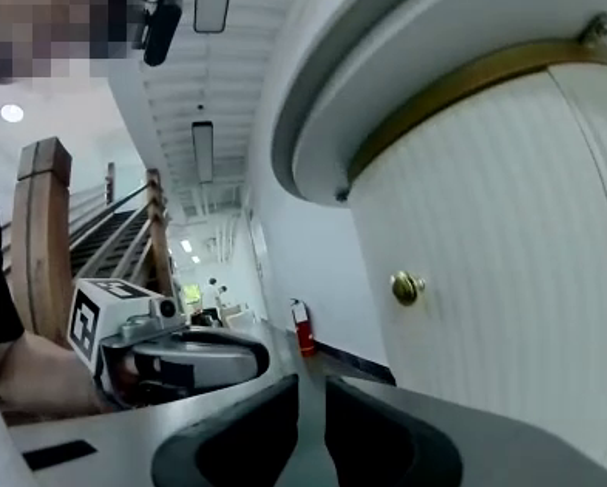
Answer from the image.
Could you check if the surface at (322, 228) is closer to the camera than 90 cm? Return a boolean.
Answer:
false
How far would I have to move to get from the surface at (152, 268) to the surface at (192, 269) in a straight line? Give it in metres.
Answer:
approximately 2.389 m
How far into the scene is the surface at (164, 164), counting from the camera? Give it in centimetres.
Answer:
approximately 277.1 cm
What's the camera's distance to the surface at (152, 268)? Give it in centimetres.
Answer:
approximately 239.3 cm
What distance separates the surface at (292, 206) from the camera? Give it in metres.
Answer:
approximately 1.910 m
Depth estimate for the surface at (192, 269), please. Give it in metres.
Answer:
approximately 4.678 m
